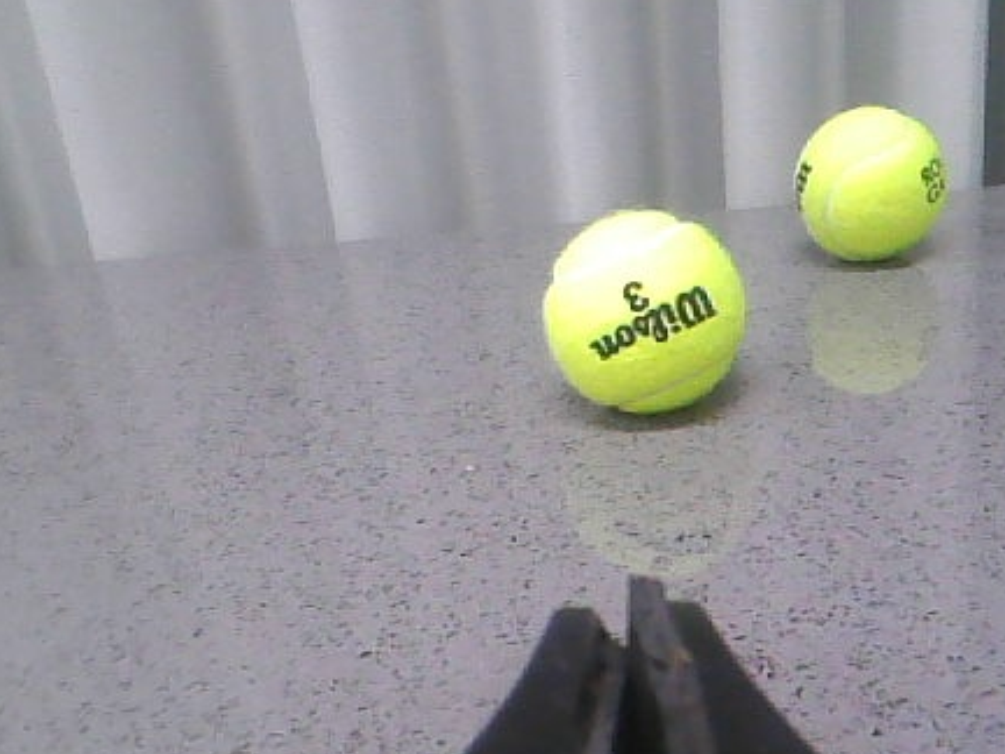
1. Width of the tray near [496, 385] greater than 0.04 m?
I can't find the tray in this picture.
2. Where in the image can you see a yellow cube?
This image doesn't seem to have a yellow cube in it.
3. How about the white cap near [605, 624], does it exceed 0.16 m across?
I can't spot any white cap.
